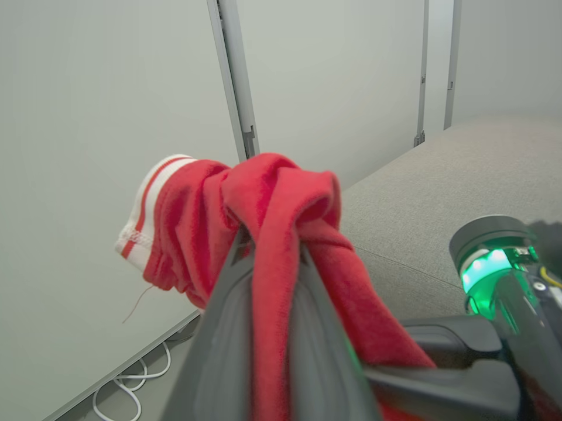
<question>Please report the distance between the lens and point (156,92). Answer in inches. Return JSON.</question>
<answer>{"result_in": 22.3}</answer>
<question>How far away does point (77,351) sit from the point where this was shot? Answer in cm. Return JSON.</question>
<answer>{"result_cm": 57.9}</answer>
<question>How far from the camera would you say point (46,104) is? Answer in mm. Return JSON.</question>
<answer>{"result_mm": 450}</answer>
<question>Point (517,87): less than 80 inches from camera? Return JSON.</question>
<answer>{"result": true}</answer>
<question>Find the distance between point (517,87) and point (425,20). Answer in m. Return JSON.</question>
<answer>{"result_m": 0.488}</answer>
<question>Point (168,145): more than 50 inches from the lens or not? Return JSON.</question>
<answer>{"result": false}</answer>
